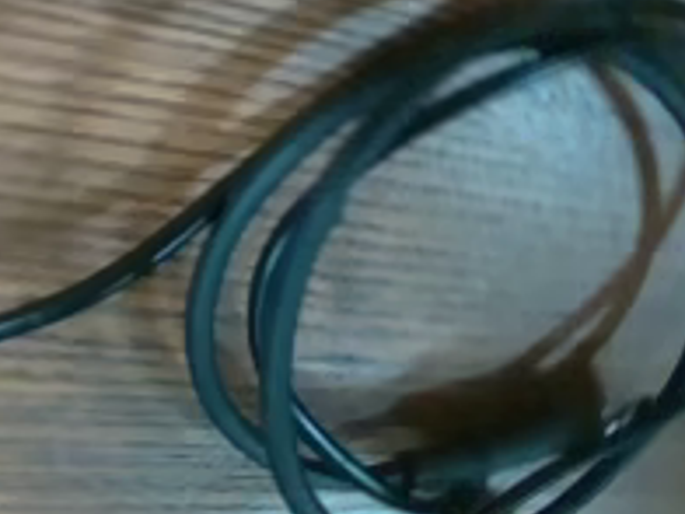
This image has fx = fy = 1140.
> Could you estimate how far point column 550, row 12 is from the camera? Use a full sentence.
In this image, the depth of point column 550, row 12 is roughly 6.7in.
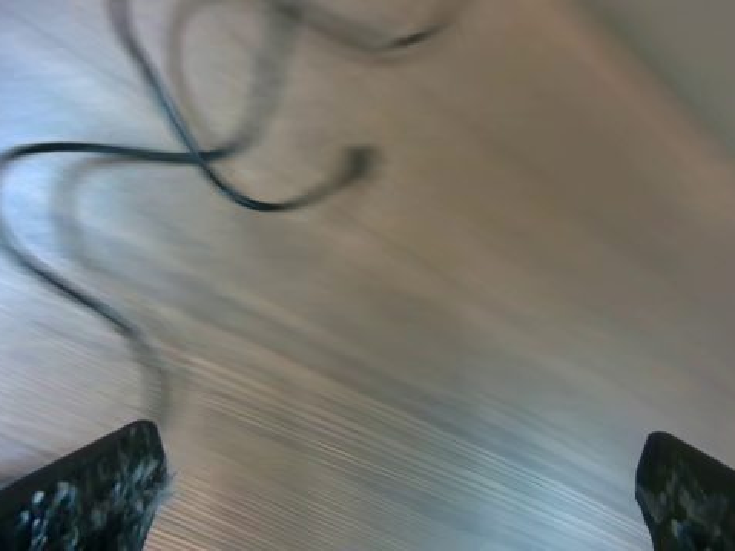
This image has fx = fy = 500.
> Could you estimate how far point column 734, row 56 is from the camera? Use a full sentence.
In this image, the depth of point column 734, row 56 is roughly 10.5in.
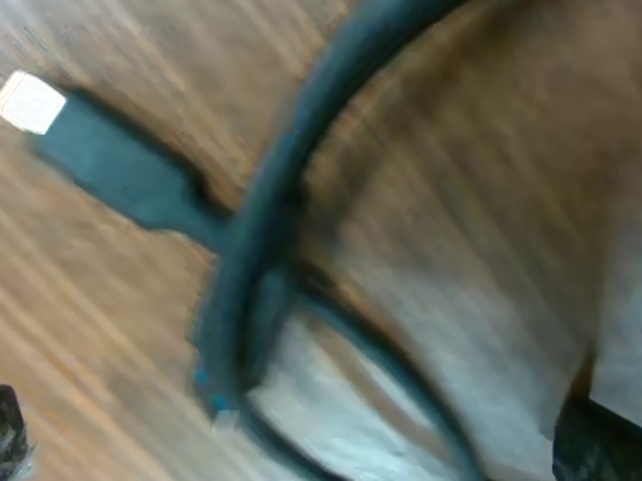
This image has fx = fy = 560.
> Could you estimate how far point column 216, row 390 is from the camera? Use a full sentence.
In this image, the depth of point column 216, row 390 is roughly 4.6in.
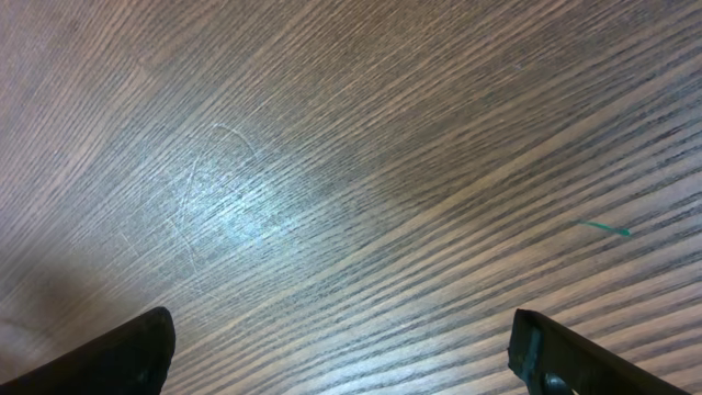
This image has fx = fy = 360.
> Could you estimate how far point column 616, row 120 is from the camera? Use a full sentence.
In this image, the depth of point column 616, row 120 is roughly 4.5in.
